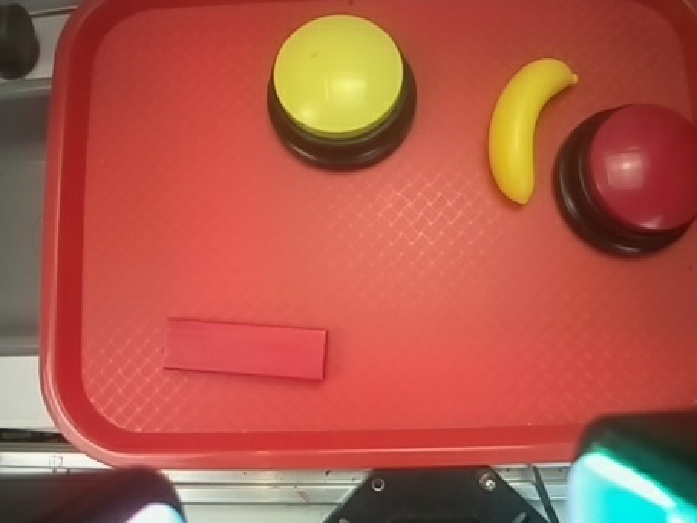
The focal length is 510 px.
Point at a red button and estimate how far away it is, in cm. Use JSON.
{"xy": [639, 172], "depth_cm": 26.1}
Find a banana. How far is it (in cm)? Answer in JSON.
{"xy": [520, 132], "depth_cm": 27.8}
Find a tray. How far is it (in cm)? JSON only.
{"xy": [89, 404], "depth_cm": 28.7}
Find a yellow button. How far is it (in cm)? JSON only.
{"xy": [340, 78], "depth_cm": 26.6}
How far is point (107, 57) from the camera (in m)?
0.304
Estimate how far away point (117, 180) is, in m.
0.299
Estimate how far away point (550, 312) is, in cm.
29.3
